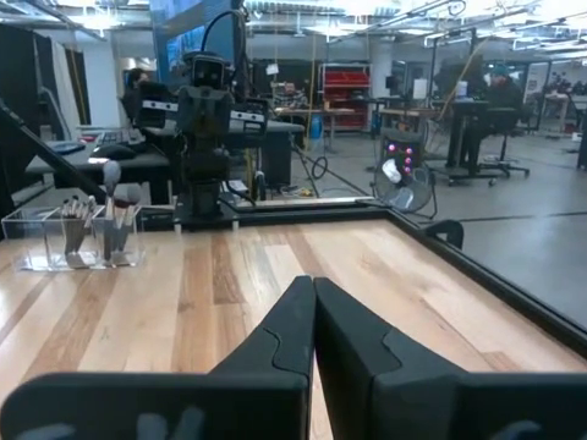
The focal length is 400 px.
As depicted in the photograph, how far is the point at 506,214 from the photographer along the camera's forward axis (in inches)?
141.27

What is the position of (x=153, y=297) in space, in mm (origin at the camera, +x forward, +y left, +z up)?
(491, 176, -98)

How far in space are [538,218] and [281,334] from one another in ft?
13.412

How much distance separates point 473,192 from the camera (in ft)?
14.060

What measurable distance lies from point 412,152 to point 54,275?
3.791 metres

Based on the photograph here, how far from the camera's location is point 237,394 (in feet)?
0.116

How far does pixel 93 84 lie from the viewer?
4229 millimetres

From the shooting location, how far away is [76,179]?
2.157 feet

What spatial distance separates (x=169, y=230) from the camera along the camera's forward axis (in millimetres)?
725

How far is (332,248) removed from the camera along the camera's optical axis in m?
0.661

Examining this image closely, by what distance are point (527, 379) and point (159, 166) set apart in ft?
3.632

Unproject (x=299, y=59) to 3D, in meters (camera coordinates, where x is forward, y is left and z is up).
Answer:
(4.661, -0.059, 1.880)

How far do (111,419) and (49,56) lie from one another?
4.364 metres

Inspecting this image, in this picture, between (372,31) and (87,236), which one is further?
(372,31)

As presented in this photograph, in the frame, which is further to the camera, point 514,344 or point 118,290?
point 118,290

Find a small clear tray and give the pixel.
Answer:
[36,238]

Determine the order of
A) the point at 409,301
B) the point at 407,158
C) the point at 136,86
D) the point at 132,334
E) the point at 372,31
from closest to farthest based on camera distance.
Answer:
the point at 132,334, the point at 409,301, the point at 136,86, the point at 407,158, the point at 372,31

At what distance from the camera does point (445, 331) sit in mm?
441
